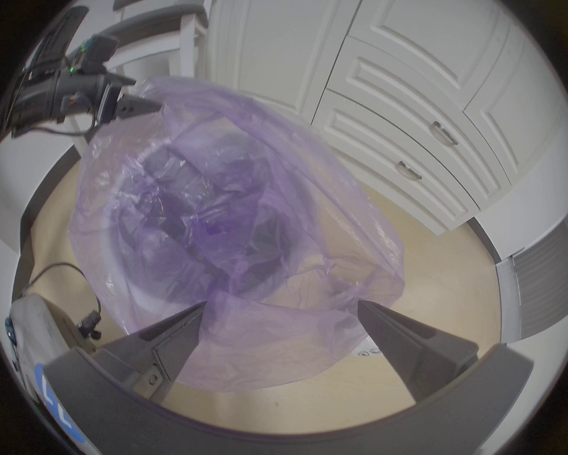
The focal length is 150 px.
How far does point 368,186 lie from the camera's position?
0.59m

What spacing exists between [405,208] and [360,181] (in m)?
0.25

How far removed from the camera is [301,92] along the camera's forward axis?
1.348 feet

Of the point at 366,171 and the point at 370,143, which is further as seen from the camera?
the point at 366,171

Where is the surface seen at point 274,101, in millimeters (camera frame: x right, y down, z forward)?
(-33, -466, 470)

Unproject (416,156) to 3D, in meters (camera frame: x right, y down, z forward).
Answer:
(0.452, -0.242, 0.394)

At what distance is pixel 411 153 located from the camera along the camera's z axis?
1.301ft

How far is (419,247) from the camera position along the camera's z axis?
0.51 metres

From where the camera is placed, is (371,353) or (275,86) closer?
(371,353)

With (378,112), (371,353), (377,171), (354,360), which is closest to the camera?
(371,353)

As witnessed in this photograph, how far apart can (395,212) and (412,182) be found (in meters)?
0.15

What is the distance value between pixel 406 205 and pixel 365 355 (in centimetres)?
60.5

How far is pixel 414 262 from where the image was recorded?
46.4 cm

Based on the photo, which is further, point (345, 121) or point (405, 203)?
point (405, 203)

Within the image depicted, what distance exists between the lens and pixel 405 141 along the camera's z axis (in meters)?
0.38

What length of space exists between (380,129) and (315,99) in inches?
9.26

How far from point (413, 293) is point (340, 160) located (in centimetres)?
56.1

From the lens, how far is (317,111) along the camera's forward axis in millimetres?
443

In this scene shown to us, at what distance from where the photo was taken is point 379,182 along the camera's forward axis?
1.809 feet

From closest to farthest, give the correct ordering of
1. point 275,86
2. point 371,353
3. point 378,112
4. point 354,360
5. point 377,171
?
point 371,353 < point 354,360 < point 378,112 < point 275,86 < point 377,171

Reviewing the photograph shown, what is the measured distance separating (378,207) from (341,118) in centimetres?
35.7

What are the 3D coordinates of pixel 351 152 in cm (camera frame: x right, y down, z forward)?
(25.2, -27.7, 50.7)

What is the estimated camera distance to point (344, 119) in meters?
0.43
